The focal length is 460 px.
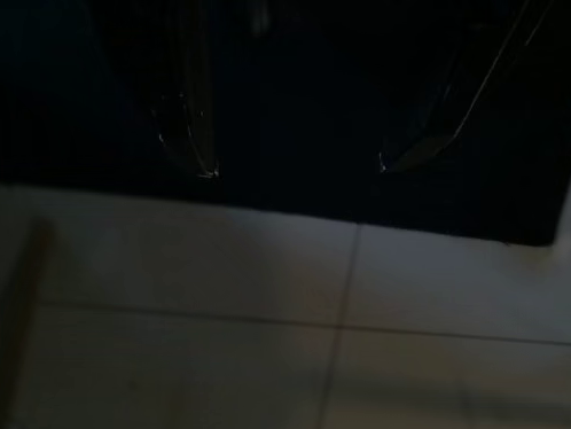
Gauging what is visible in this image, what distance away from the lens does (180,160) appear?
9.3cm

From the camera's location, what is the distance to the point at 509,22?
0.070 m

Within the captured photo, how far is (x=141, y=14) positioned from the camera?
6.4 centimetres

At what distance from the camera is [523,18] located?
6.9 centimetres

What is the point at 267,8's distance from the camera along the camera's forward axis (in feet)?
1.400
